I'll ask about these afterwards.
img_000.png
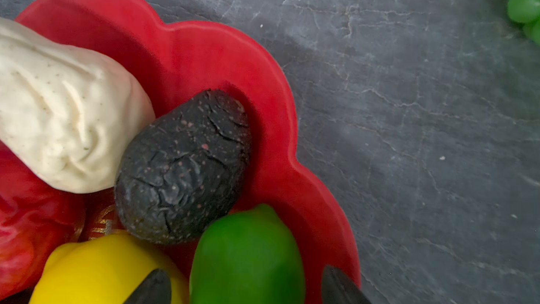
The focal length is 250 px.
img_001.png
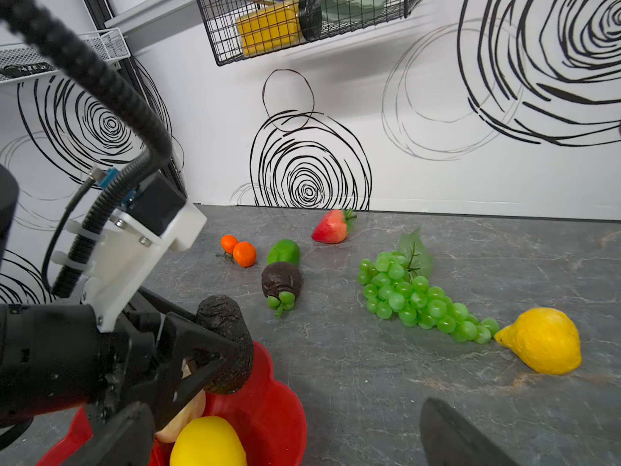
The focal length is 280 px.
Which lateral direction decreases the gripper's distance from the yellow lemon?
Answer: right
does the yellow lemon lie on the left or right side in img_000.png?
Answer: left
